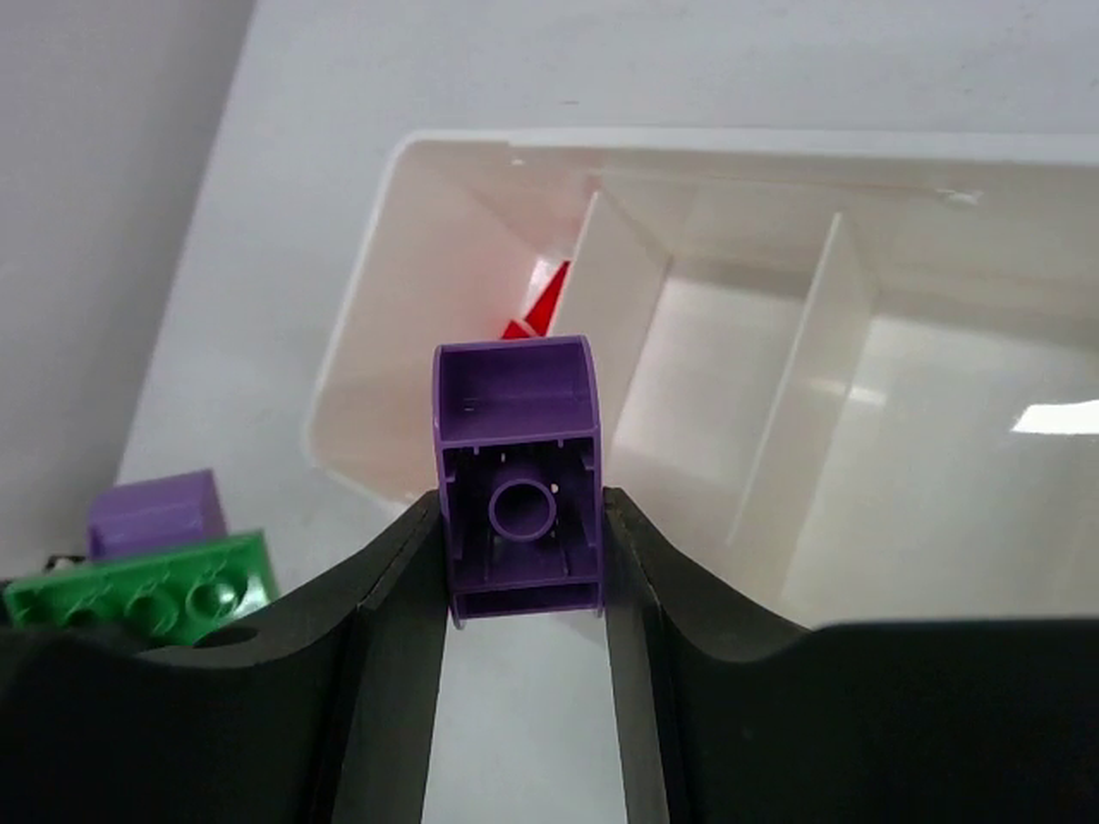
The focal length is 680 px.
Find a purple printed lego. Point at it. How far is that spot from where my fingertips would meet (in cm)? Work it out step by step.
Where the fingertips would meet: pixel (529, 504), depth ≈ 14.9 cm
Purple printed lego: pixel (517, 404), depth ≈ 14.3 cm
Forward = object depth - fingertip depth = 14.3 - 14.9 = -0.6 cm
Right of the fingertips ≈ -0.2 cm
Down from the fingertips ≈ -2.2 cm
Distance = √(forward² + right² + down²) = √((-0.6)² + (-0.2)² + (-2.2)²) = 2.3 cm
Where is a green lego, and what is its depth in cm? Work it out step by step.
Position in the image: (174, 596)
Edge pixels: (134, 560), (149, 638)
Size in pixels = √((149 - 134)² + (638 - 560)²) = 79 px
Real size ≈ 2.2 cm
Distance = focal length · real size / size in pixels = 680 · 2.2 / 79 = 18.9 cm
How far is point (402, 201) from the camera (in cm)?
27.9
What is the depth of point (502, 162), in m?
0.253
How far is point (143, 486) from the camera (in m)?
0.195
